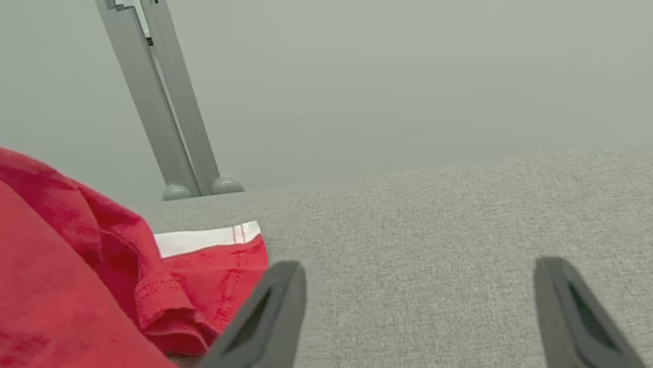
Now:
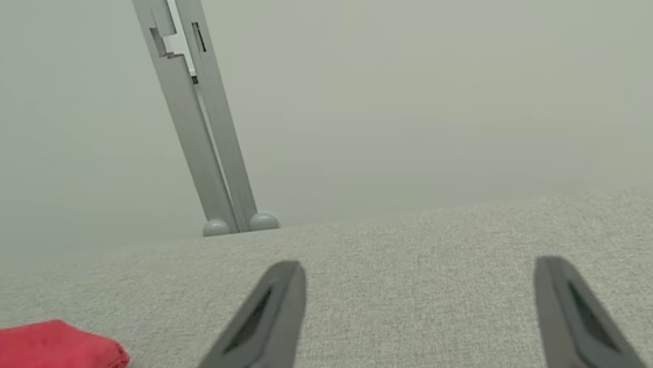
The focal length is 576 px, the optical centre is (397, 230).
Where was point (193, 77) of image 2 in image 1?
[148, 38]
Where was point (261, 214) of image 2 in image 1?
[224, 179]
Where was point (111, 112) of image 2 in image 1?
[59, 71]
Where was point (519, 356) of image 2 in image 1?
[487, 327]
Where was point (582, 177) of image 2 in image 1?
[557, 139]
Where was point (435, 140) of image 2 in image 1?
[406, 100]
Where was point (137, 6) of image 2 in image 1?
out of view
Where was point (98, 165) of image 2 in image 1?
[48, 129]
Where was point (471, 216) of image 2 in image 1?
[440, 177]
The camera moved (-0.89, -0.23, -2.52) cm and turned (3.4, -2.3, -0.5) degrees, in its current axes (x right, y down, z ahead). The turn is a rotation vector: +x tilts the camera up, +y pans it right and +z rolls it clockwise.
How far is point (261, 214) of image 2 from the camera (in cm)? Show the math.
Match in image 1: (224, 179)
Lens distortion: small
With the camera's turn undone = (224, 179) rotated by (-3.4, 2.3, 0.5) degrees = (250, 212)
Disparity in x = 250 − 261 = -11 px
Pixels from centre = 250 − 397 = -147 px
Depth = (focal length × move right − pixels from centre × move ahead) ÷ disparity = (576 × (-0.89) − (-147) × (-2.52)) ÷ (-11) = (-512.64 − 370.44) ÷ (-11) = -883.08 ÷ (-11) = 80.3 cm
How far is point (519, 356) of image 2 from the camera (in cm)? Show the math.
Match in image 1: (487, 327)
Lens distortion: small
With the camera's turn undone = (487, 327) rotated by (-3.4, 2.3, 0.5) degrees = (511, 364)
Disparity in x = 511 − 519 = -8 px, too small to triangulate
Estimated depth ≈ 28.9 cm
